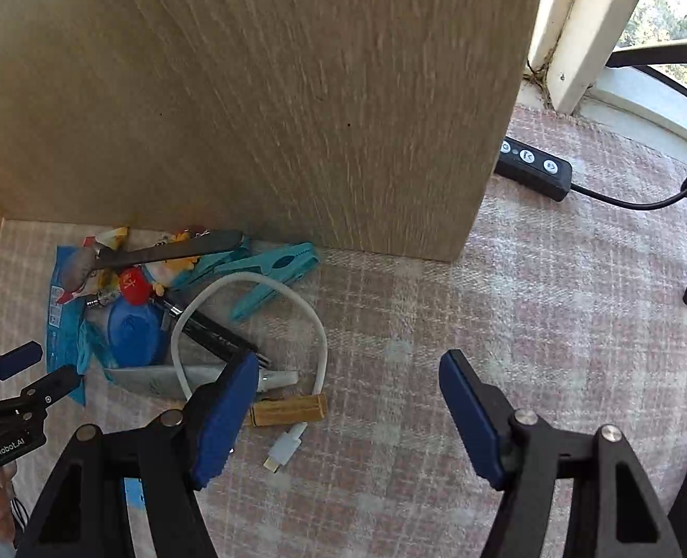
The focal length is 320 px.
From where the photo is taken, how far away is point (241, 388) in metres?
0.095

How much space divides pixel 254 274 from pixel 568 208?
16.7 centimetres

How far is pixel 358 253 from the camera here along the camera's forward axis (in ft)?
0.508

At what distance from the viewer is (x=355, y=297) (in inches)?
5.96

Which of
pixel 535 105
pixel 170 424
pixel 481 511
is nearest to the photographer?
pixel 170 424

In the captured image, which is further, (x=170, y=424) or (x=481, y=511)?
(x=481, y=511)

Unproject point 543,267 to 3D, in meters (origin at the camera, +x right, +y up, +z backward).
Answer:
(0.098, 0.005, -0.136)

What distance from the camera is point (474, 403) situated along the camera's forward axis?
0.081 metres

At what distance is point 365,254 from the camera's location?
0.506 feet

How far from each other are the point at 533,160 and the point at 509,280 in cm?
6.5

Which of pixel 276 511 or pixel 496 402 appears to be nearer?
pixel 496 402

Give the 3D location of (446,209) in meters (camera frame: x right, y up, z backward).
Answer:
(0.036, 0.024, -0.108)

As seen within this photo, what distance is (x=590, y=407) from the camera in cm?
11.8

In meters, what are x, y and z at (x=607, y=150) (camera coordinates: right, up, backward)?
(0.164, 0.078, -0.137)

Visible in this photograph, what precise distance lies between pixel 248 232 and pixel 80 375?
180 mm

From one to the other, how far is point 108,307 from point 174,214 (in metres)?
0.094

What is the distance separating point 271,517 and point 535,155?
240 mm

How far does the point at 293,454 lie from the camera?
0.143 m

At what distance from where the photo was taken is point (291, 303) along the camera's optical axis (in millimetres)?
156

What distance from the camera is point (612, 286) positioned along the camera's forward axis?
126mm

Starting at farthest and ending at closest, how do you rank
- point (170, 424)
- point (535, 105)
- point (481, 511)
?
point (535, 105)
point (481, 511)
point (170, 424)
